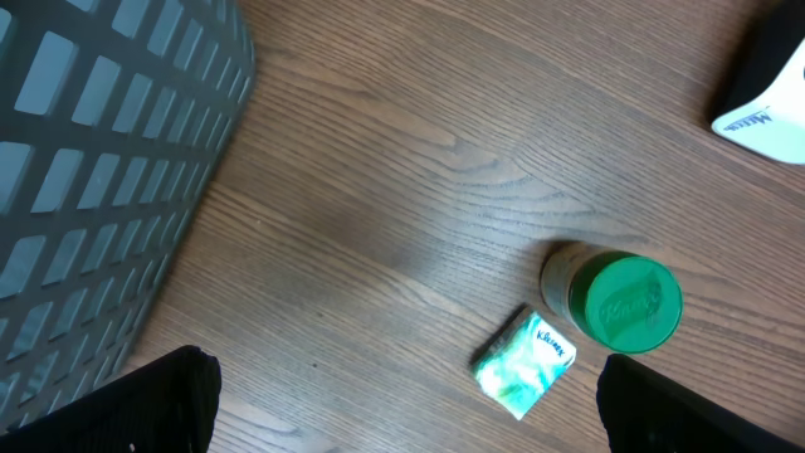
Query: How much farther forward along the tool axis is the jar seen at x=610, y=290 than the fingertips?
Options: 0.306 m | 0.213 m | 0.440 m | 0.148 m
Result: 0.148 m
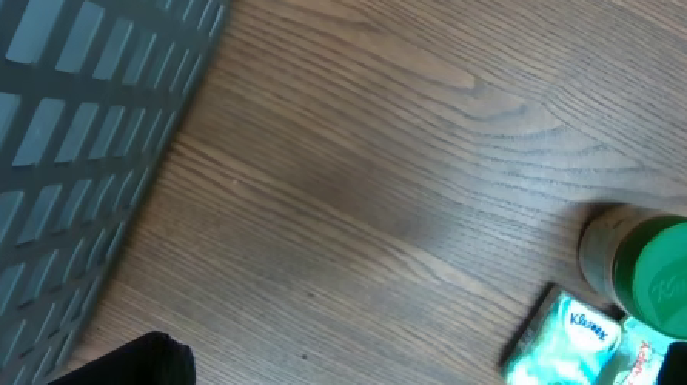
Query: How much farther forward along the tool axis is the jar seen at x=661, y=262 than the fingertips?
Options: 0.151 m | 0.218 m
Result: 0.151 m
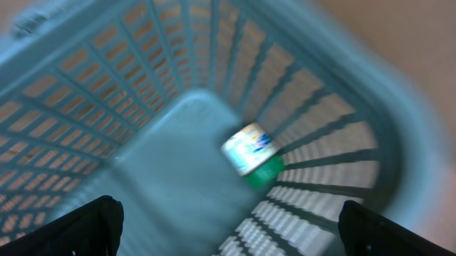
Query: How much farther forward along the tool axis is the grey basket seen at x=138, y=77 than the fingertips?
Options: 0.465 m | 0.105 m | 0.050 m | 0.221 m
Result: 0.221 m
